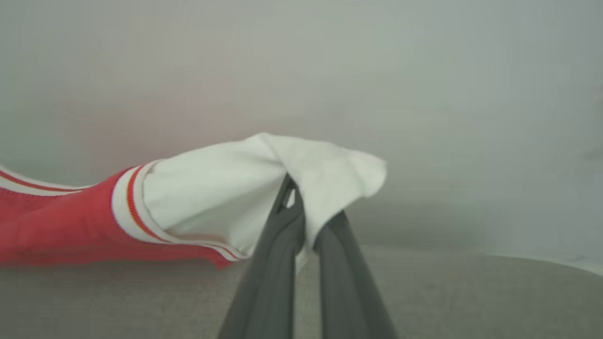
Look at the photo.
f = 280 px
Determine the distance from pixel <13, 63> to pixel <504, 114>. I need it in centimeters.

It's about 61.6 centimeters.

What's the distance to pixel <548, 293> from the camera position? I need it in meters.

About 0.226 meters.

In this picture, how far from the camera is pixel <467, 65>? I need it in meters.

Around 0.284 meters.

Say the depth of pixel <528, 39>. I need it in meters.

0.258 meters from the camera.

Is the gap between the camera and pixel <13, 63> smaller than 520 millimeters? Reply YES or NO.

YES

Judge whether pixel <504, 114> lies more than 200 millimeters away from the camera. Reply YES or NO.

YES

